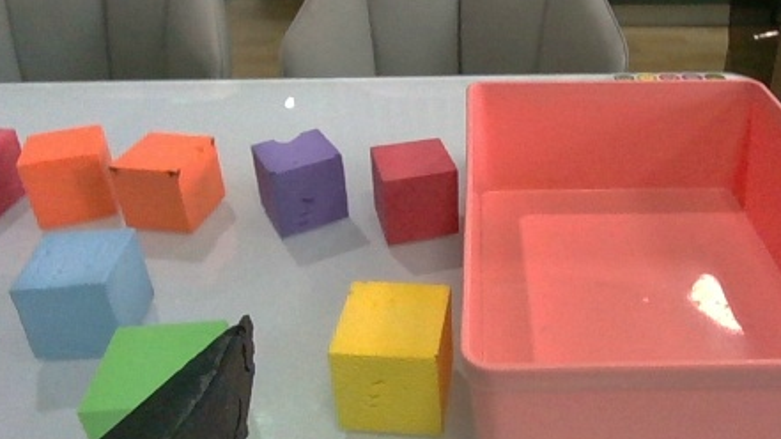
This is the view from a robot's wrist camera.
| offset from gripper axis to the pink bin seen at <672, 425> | 9.1 centimeters right / 19.7 centimeters down |
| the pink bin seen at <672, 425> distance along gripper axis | 15.2 centimeters |
